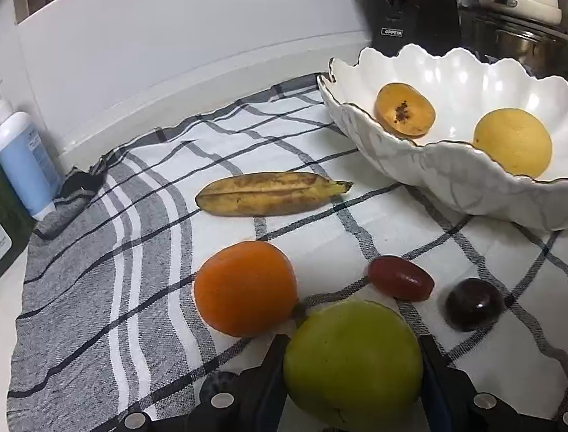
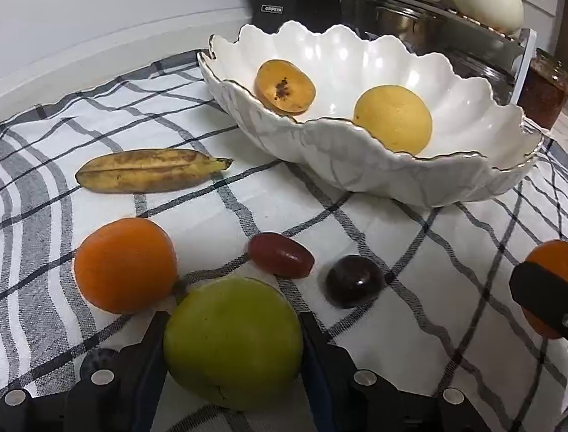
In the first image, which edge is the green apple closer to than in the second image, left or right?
right
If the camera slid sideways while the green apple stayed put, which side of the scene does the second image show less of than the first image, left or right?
left
